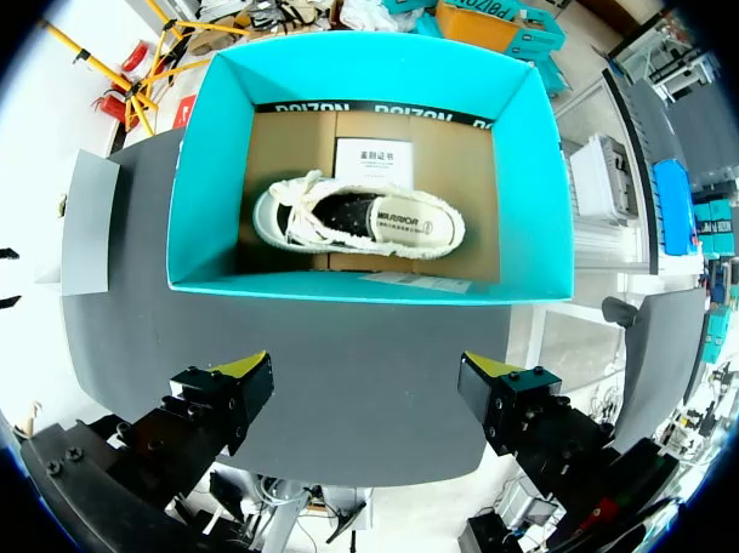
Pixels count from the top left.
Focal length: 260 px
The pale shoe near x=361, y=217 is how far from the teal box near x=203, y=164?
19.4 centimetres
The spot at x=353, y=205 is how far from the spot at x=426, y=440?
38.6 centimetres
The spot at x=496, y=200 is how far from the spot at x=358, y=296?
28.1 centimetres
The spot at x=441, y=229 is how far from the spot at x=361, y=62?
23.8 centimetres
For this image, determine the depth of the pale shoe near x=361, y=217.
25.9 centimetres
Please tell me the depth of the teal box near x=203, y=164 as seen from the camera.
22.5 centimetres
